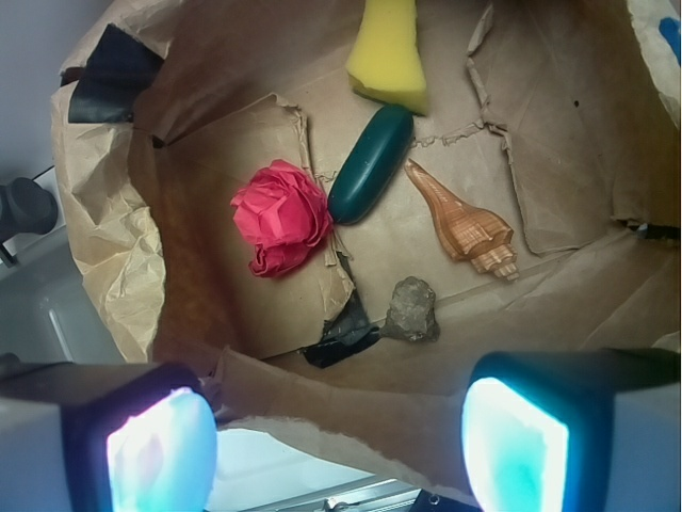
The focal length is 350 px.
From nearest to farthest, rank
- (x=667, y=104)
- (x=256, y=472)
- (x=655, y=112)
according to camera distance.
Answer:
(x=667, y=104), (x=655, y=112), (x=256, y=472)

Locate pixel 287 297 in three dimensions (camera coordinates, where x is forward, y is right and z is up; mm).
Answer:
(221, -23, -23)

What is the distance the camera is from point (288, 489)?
0.236 metres

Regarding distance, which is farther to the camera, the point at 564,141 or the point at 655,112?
the point at 564,141

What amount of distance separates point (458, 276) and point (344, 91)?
0.131m

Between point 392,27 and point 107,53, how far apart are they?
13.7cm

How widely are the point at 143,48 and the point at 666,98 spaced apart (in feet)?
0.600

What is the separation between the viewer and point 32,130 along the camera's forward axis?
0.728 ft

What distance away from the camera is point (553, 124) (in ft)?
0.639

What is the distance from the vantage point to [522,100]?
0.640ft

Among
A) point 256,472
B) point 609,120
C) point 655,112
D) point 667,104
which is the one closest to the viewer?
point 667,104

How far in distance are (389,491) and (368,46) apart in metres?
0.272

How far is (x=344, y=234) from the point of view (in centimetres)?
21.5

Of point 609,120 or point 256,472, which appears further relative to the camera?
point 256,472

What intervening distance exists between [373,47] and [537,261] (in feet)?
0.493

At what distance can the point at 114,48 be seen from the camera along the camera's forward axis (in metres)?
0.122

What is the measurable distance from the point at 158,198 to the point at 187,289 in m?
0.059

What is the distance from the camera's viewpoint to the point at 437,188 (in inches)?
7.71

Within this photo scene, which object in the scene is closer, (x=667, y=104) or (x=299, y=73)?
(x=667, y=104)

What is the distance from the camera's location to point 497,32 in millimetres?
192

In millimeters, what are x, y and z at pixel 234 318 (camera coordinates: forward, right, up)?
(229, -58, -37)

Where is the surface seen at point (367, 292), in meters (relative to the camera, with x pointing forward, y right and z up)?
(0.216, 0.026, -0.019)

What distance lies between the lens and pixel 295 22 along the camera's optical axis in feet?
0.647
